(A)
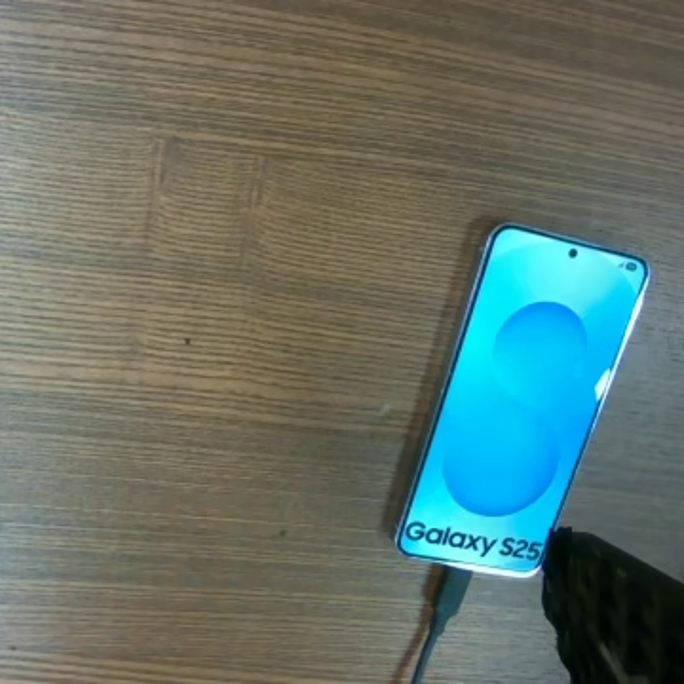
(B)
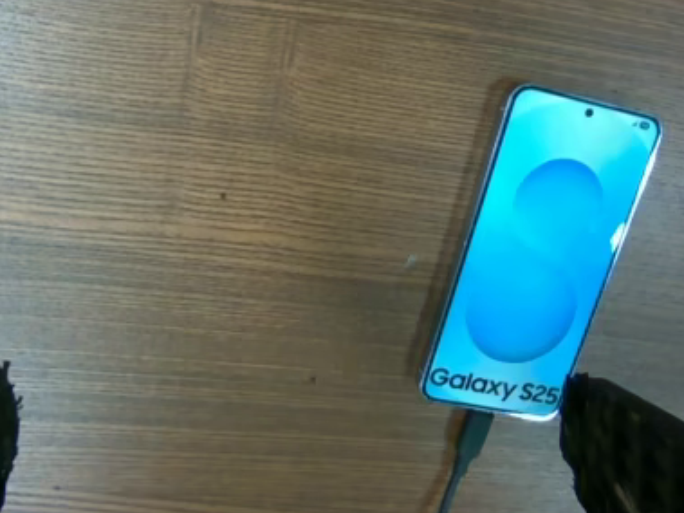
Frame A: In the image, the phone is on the right.
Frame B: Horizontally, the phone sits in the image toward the right.
